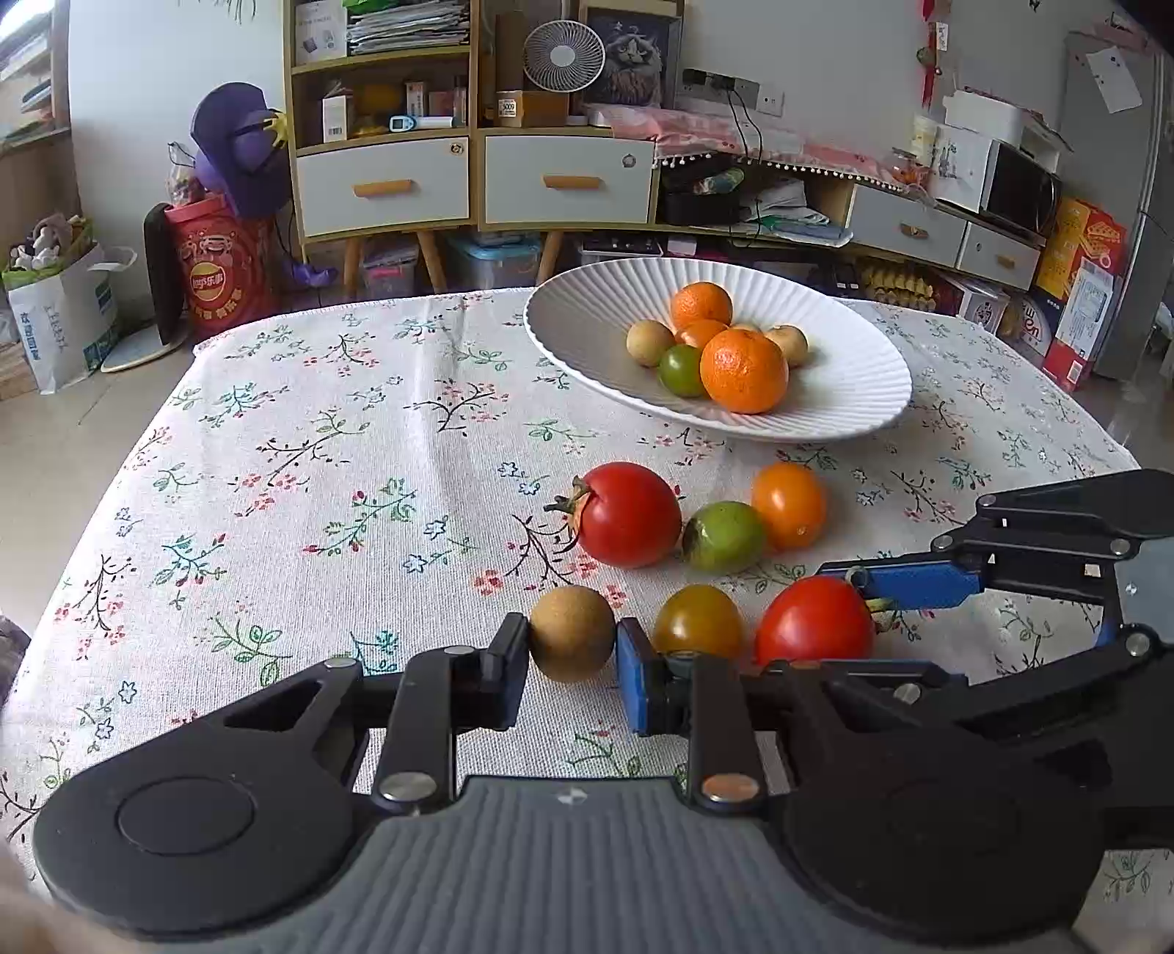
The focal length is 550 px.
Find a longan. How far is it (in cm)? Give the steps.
Position in the image: (573, 633)
Edges: (569, 586), (576, 682)
Size in pixels = √((576 − 569)² + (682 − 586)²) = 96 px
Real size ≈ 2.8 cm
Distance from the camera = focal length × real size / size in pixels = 550 × 2.8 / 96 = 16.0 cm
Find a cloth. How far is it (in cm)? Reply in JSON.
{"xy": [221, 558], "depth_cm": 19.1}
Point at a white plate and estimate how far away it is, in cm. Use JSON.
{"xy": [588, 323], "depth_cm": 29.5}
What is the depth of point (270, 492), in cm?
22.1
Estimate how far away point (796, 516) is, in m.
0.197
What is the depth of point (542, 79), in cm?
93.1
